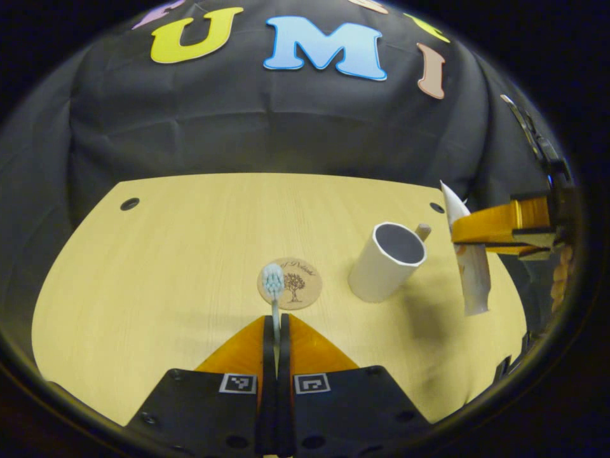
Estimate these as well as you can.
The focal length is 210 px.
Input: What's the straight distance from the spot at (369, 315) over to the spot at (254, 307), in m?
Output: Around 0.180 meters.
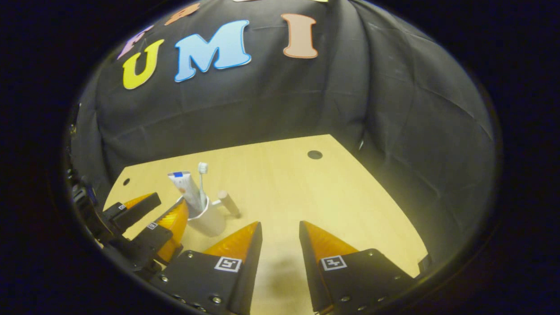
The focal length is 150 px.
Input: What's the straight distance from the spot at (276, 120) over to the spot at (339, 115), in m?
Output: Around 0.331 meters.
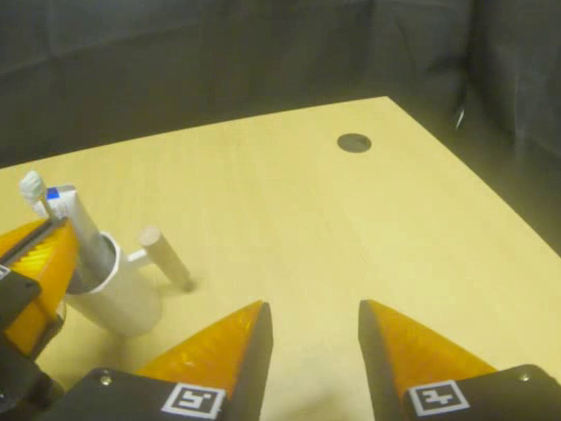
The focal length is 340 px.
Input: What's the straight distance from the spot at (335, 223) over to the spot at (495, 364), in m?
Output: Around 0.263 meters.
